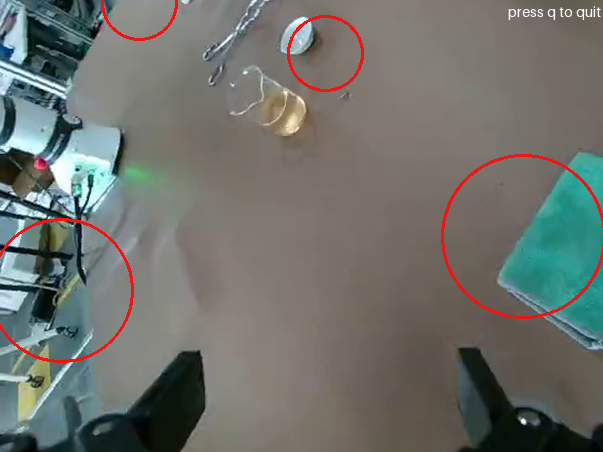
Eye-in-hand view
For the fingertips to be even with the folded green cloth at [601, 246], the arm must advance 0.213m.
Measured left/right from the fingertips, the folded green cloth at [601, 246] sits 0.217m to the right.
